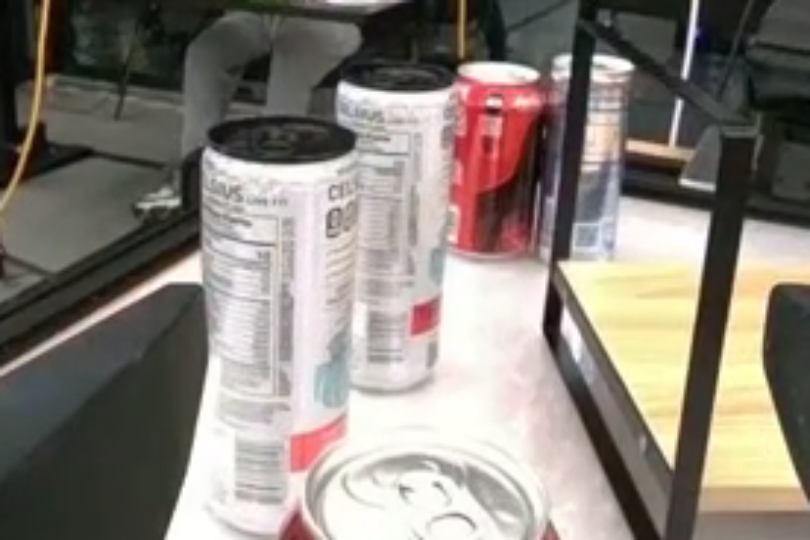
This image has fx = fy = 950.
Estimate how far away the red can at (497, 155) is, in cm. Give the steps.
Physical size ≈ 12.7 cm
Edge pixels: (491, 253), (503, 66)
Apparent size = √((503 - 491)² + (253 - 66)²) = 187 px
Depth = focal length · physical size / apparent size = 950 · 12.7 / 187 = 64.5 cm
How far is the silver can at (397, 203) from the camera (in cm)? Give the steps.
Physical size ≈ 16.2 cm
Edge pixels: (397, 63), (397, 388)
Apparent size = 388 - 63 = 325 px
Depth = focal length · physical size / apparent size = 950 · 16.2 / 325 = 47.4 cm
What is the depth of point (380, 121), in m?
0.43
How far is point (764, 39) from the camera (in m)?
0.70
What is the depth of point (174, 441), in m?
0.09
